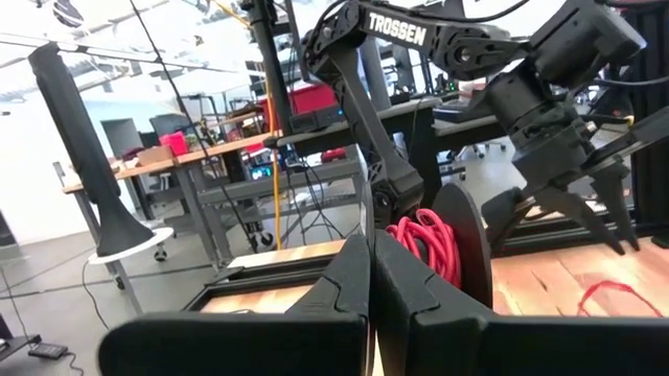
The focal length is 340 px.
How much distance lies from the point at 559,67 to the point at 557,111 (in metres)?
0.041

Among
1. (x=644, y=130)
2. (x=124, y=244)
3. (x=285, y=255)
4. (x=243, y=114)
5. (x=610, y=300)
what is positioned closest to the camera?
(x=644, y=130)

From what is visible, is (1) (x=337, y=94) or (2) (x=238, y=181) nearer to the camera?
(1) (x=337, y=94)

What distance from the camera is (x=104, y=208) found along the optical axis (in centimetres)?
160.4

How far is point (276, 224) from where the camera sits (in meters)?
1.090

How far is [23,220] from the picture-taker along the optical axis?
4.466m

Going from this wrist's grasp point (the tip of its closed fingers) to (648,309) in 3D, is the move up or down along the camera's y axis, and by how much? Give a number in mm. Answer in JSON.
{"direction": "down", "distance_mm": 104}

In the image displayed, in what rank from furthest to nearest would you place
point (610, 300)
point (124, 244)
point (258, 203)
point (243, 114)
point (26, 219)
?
point (26, 219) → point (258, 203) → point (243, 114) → point (124, 244) → point (610, 300)

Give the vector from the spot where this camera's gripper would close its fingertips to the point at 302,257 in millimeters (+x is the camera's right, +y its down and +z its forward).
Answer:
(-81, 116, 582)

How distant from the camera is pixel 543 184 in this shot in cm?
33.6

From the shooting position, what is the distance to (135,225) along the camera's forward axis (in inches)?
66.42

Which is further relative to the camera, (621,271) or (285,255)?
(285,255)

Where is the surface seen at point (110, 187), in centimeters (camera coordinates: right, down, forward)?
(-108.9, -1.9, 160.9)

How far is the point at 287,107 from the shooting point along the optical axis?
968 mm

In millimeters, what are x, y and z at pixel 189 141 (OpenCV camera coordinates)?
(-1092, -369, 2495)

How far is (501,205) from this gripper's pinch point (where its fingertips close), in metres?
0.324

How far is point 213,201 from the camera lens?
240.1cm

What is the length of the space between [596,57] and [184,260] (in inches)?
138.30

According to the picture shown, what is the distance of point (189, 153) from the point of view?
2333 mm

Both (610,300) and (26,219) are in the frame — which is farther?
(26,219)

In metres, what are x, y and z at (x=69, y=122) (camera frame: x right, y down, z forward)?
(-1.200, -0.308, 1.500)

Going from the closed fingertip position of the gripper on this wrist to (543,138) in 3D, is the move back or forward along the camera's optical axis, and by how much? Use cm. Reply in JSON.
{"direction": "forward", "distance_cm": 22.0}

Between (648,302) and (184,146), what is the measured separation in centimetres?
250.4

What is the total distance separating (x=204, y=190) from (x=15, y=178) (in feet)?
12.603

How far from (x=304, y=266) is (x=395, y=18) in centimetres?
43.9

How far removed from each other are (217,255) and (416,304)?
271.9 cm

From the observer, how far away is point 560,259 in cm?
47.5
